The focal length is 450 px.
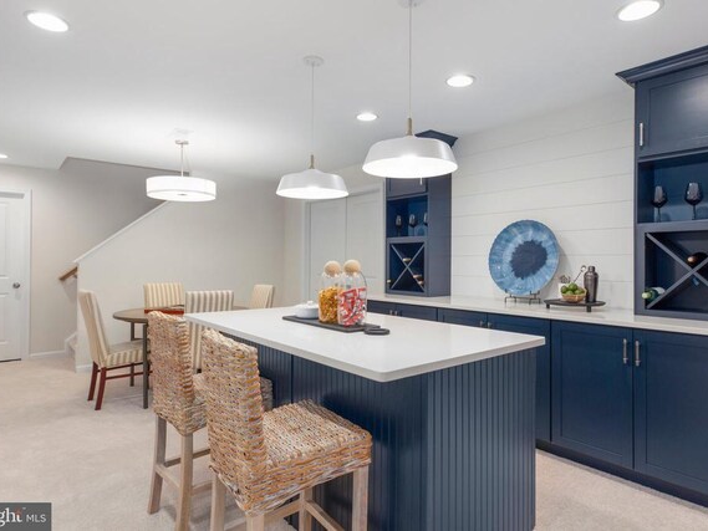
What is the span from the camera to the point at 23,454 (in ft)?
9.70

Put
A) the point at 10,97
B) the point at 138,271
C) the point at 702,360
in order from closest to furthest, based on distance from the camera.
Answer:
the point at 702,360, the point at 10,97, the point at 138,271

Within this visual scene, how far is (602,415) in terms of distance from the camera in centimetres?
263

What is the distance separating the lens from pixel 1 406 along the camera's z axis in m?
3.94

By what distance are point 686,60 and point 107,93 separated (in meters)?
3.70

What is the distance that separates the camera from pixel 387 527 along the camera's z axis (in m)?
1.69

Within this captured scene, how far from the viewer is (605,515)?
7.30 ft

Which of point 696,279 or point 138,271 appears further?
point 138,271

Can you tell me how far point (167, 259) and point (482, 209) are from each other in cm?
394

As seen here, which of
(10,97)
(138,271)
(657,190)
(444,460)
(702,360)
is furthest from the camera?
(138,271)

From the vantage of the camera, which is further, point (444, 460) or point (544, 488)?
point (544, 488)

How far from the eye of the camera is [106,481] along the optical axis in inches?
102

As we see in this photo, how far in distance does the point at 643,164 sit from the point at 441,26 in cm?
155

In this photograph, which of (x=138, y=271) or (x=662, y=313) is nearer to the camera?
(x=662, y=313)

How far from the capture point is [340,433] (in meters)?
1.60

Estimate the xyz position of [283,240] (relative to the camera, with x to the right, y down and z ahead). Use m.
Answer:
(-1.07, -0.38, 6.76)

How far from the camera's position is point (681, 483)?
232 centimetres

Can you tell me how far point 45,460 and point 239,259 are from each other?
374 centimetres

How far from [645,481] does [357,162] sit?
4.07m

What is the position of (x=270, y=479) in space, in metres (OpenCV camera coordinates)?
(-0.26, 0.68, 1.42)

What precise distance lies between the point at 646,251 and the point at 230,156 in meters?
4.17

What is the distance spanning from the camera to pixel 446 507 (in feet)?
5.25

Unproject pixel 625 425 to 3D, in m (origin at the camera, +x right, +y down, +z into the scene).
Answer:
(1.56, 0.92, 2.54)
